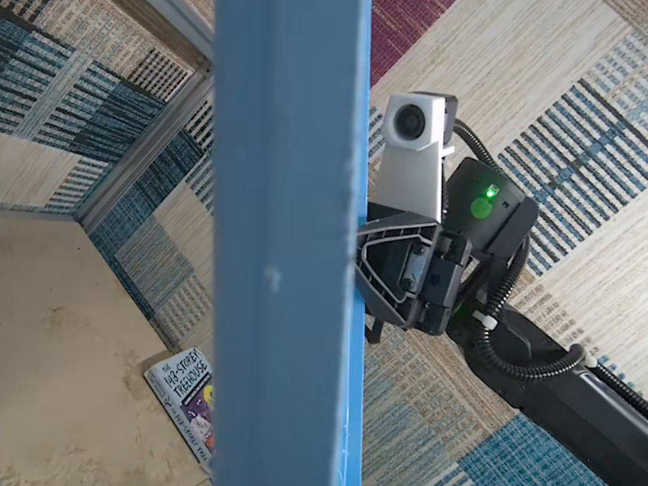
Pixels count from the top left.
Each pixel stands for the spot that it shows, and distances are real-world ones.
> Distance from the point at (580,123) to the point at (335,297)? A rough figure will do.
77 centimeters
> Please compute the straight-line distance between the point at (547,3) and the point at (22,191). A rough figure will do.
82 centimeters
> What's the depth of the point at (547,3) in this frame? A rough figure will do.
73 centimeters
> Give the depth of the point at (335,297) relative to the camera. A rough figure will do.
5 centimeters
